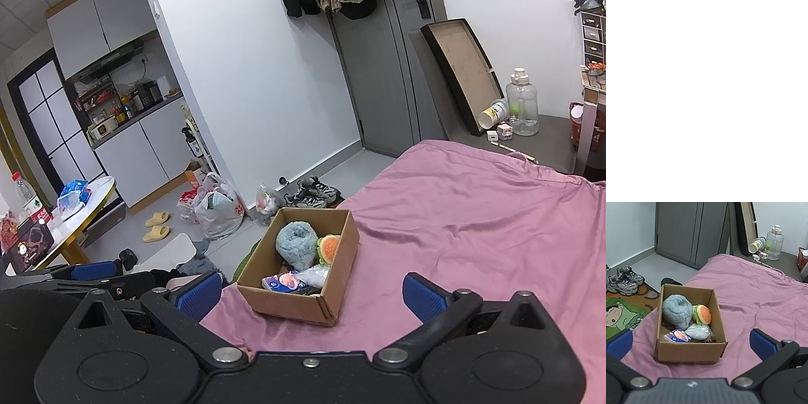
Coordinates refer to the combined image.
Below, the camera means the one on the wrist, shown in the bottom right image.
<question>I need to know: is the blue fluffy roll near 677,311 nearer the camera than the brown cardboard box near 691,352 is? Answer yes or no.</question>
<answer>no</answer>
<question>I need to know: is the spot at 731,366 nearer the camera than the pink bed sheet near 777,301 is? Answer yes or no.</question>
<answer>yes</answer>
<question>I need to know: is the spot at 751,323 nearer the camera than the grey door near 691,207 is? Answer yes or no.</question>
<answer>yes</answer>
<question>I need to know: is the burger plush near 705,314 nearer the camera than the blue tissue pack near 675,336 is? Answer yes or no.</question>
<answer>no</answer>
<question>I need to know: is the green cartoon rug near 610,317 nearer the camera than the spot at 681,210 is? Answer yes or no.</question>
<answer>yes</answer>
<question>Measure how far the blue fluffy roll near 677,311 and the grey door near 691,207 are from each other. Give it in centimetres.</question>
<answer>128.3 centimetres</answer>
